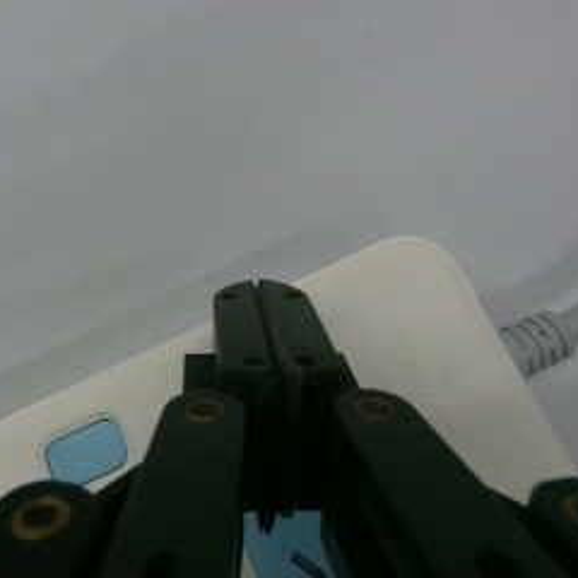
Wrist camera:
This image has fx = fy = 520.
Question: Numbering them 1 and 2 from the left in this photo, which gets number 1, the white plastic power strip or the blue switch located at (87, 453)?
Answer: the blue switch

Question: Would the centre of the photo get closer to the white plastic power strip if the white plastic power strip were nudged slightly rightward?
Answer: no

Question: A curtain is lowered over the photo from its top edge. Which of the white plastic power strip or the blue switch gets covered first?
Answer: the white plastic power strip

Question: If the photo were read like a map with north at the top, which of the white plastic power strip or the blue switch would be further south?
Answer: the blue switch

